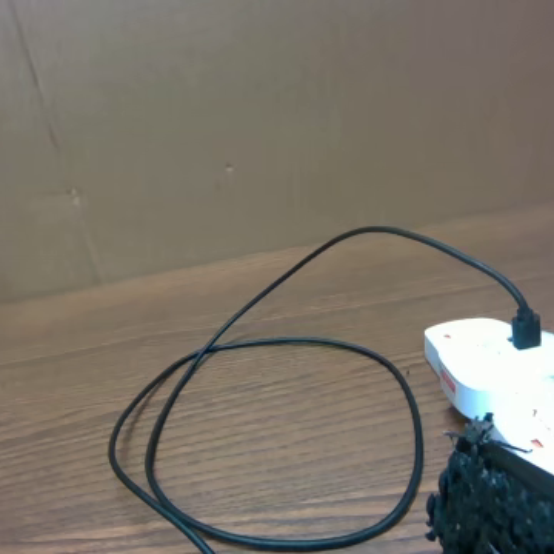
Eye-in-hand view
Looking through the camera, the white adapter at (487, 370) is about two hundred ninety-one millimetres away.
I need to move sideways to line up with the white adapter at (487, 370), and the move is one hundred sixty-three millimetres to the right.
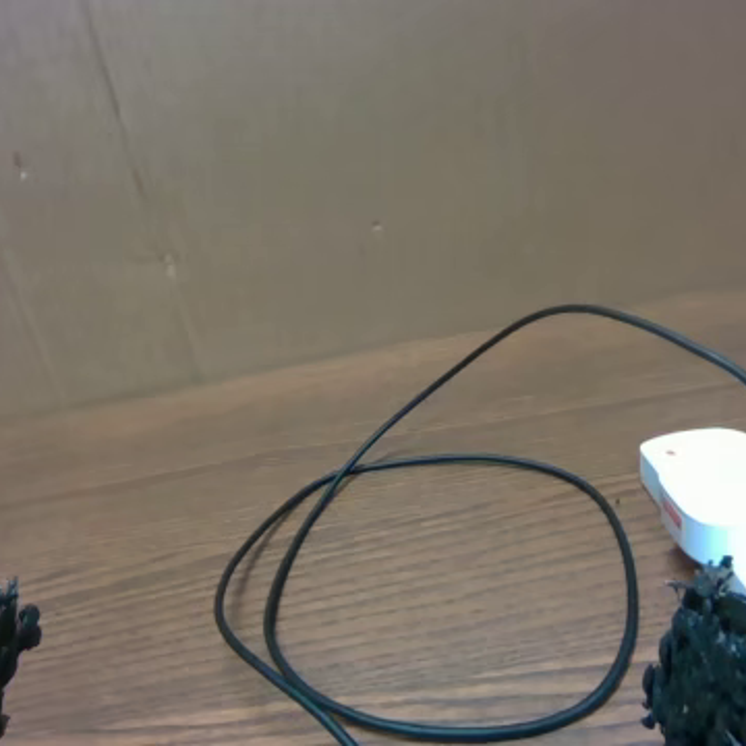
Looking through the camera, the white adapter at (724, 500) is about two hundred ninety millimetres away.
I need to move sideways to line up with the white adapter at (724, 500), and the move is one hundred sixty-two millimetres to the right.
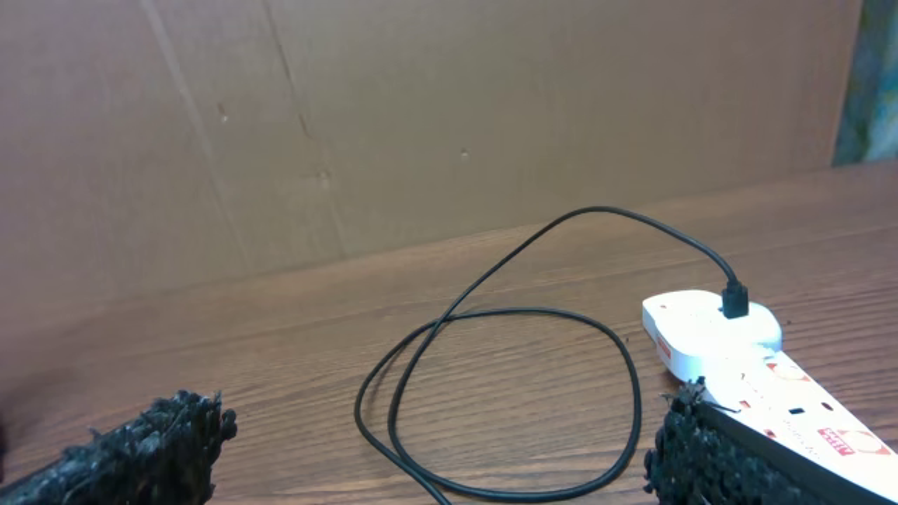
Looking through the camera, the white adapter at (703, 338) is about two hundred eighty-nine millimetres away.
I need to move sideways to line up with the white adapter at (703, 338), and the move is one hundred sixty-four millimetres to the right.
